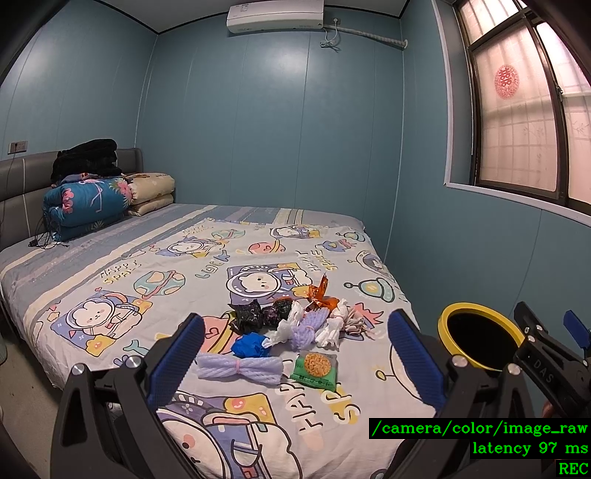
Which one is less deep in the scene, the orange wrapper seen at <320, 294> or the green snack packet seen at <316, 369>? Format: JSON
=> {"estimate": "green snack packet"}
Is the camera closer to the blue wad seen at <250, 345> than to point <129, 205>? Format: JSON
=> {"estimate": true}
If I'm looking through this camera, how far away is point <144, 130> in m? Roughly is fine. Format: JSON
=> {"estimate_m": 1.82}
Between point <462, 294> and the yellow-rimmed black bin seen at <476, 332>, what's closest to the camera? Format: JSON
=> {"estimate": "yellow-rimmed black bin seen at <476, 332>"}
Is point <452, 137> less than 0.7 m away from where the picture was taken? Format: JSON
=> {"estimate": false}
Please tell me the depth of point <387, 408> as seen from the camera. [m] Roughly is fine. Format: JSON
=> {"estimate_m": 0.28}
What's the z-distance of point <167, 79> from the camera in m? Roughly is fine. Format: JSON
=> {"estimate_m": 1.61}
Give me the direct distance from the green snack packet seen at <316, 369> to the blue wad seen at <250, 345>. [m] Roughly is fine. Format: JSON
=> {"estimate_m": 0.13}
